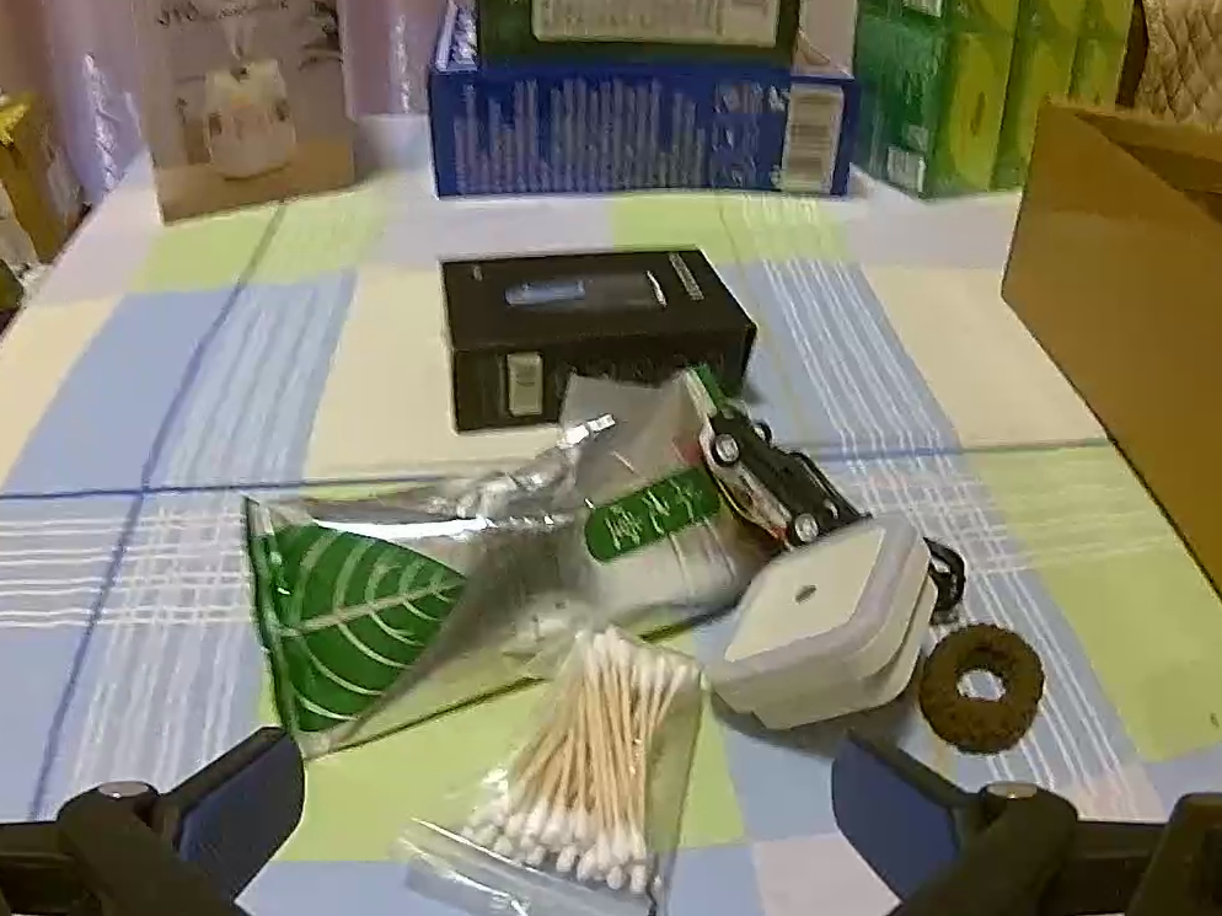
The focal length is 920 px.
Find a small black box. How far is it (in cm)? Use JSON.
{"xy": [529, 325], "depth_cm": 37.7}
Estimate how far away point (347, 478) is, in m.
0.370
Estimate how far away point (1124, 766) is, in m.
0.264
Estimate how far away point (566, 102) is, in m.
0.531
